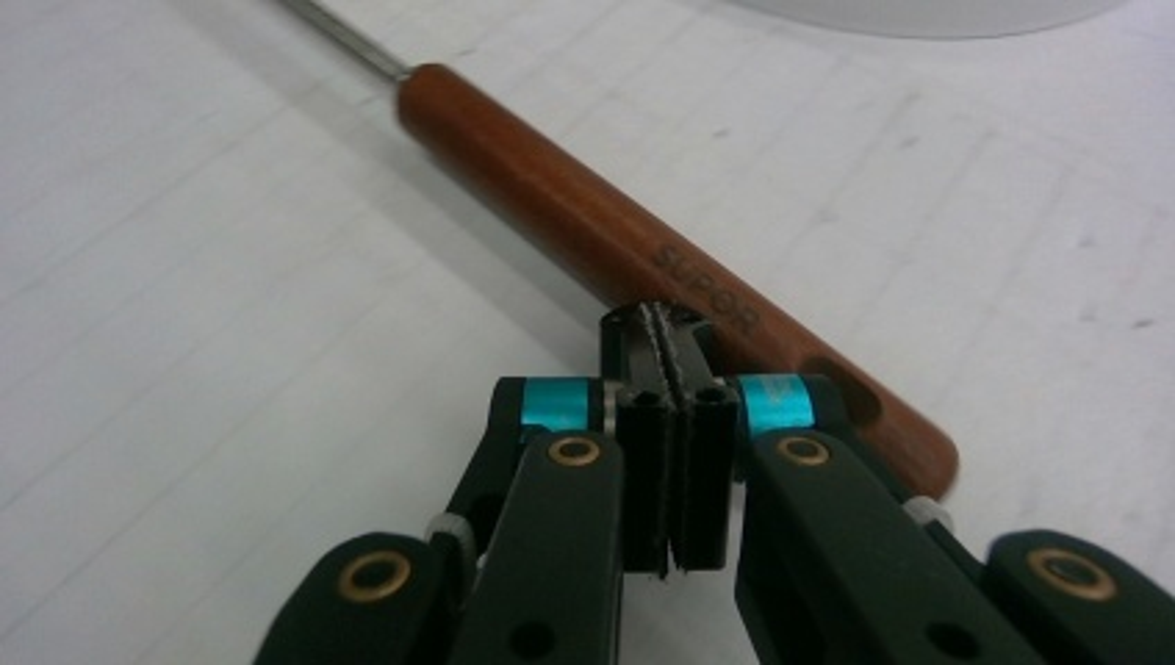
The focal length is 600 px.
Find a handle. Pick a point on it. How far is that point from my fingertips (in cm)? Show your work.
Where the fingertips would meet: at (634, 366), depth ≈ 11.2 cm
Handle: at (583, 209), depth ≈ 11.7 cm
Ahead = object depth − fingertip depth = 11.7 − 11.2 = 0.5 cm
Right of the fingertips ≈ -1.0 cm
Down from the fingertips ≈ -3.0 cm
Straight-line distance = √(ahead² + right² + down²) = √(0.5² + (-1.0)² + (-3.0)²) = 3.2 cm
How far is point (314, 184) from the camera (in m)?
0.14
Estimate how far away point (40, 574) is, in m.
0.10
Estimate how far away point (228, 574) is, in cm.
9.9
